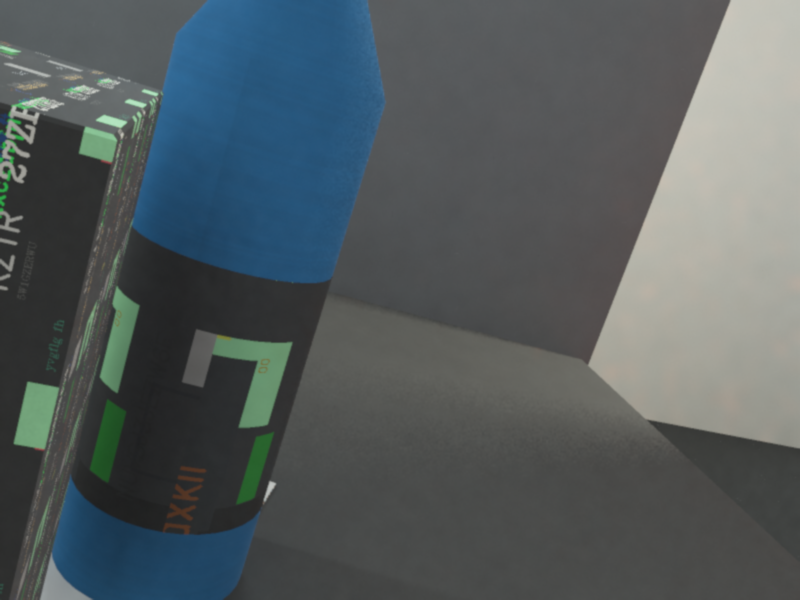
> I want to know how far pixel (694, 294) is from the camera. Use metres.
3.482 meters.
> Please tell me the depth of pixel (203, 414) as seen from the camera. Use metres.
0.318 meters.
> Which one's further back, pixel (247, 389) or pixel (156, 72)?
Pixel (156, 72).
